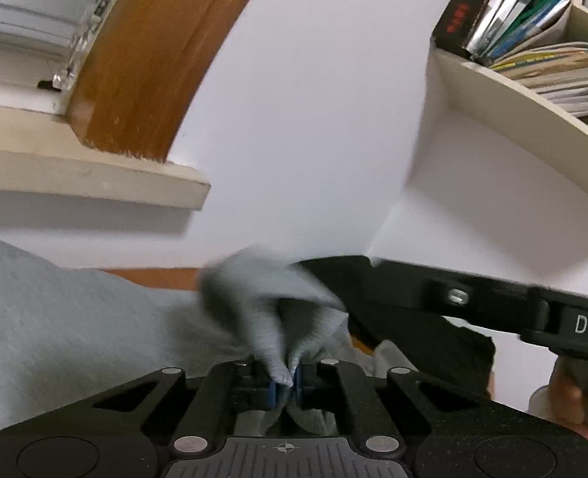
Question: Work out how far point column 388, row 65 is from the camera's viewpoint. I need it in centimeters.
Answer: around 42.9 centimeters

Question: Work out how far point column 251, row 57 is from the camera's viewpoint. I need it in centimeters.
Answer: around 28.1 centimeters

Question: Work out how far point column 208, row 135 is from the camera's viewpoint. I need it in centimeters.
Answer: around 29.5 centimeters

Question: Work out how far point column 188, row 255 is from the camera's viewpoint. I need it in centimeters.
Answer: around 34.7 centimeters

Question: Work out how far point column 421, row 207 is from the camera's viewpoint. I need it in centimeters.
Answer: around 69.3 centimeters

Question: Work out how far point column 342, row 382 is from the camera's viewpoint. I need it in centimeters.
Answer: around 8.5 centimeters

